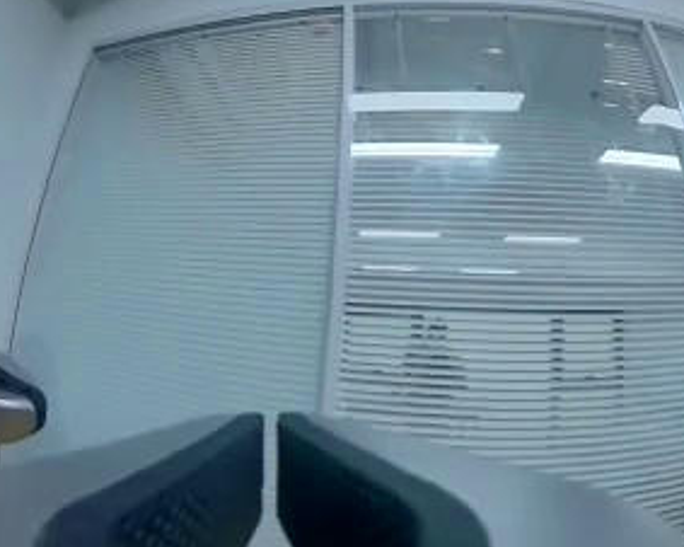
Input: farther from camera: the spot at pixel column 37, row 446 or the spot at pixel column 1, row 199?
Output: Looks like the spot at pixel column 1, row 199.
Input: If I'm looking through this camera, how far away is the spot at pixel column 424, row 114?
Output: It's about 0.971 m away.
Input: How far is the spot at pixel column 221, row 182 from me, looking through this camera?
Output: I'd estimate 0.964 m.
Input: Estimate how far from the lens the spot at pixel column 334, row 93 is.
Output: About 0.995 m from the camera.
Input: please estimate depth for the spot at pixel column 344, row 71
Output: Roughly 1.003 m from the viewpoint.
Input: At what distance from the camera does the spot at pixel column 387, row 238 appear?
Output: Close to 0.917 m.
